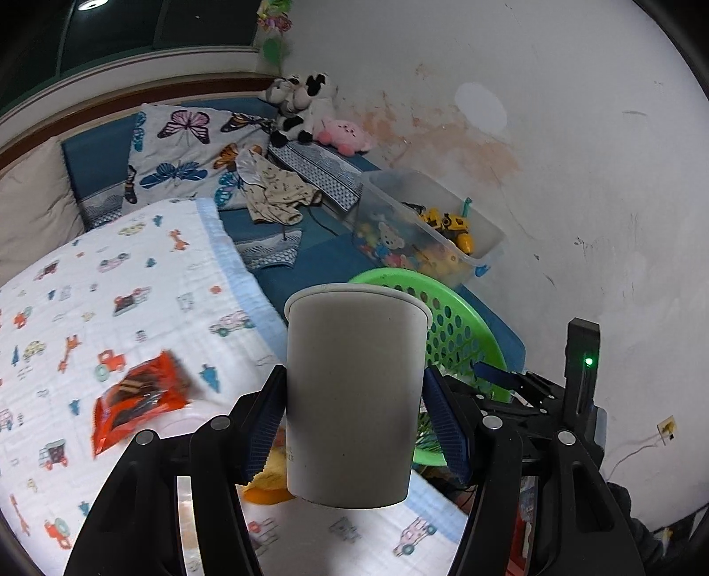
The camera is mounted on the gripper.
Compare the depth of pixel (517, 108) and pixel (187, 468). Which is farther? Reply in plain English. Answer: The more distant is pixel (517, 108).
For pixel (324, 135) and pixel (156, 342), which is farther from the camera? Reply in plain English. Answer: That's pixel (324, 135).
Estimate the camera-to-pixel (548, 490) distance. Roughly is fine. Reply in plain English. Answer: It's roughly 47 mm from the lens.
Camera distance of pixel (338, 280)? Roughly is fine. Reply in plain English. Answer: Maybe 793 mm.
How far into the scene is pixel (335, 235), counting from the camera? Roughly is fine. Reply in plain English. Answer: Roughly 934 mm.
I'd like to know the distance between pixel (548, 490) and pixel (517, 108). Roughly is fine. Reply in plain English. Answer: About 935 mm apart.
